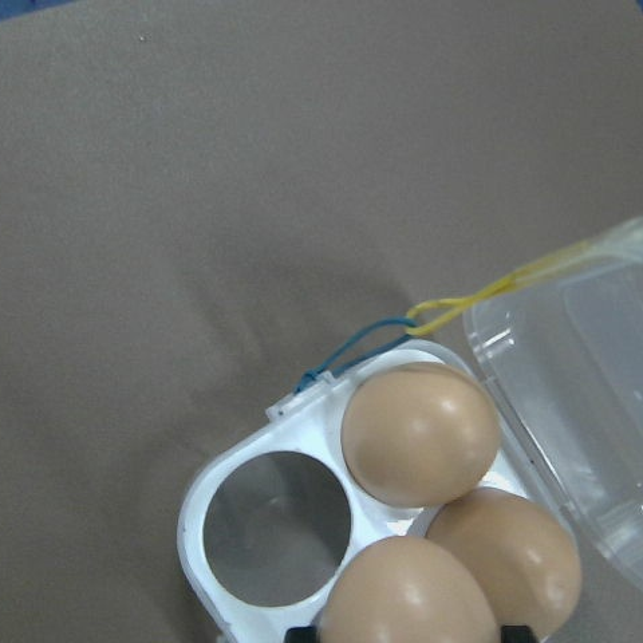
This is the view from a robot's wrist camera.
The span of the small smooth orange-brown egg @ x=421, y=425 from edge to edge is 5 cm.
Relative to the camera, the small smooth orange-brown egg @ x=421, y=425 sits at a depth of 17 cm.
